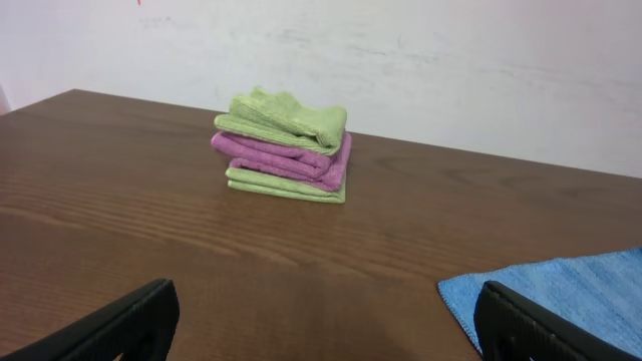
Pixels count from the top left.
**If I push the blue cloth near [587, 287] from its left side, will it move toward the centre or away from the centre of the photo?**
Away from the centre.

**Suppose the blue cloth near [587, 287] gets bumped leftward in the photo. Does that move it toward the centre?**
Yes.

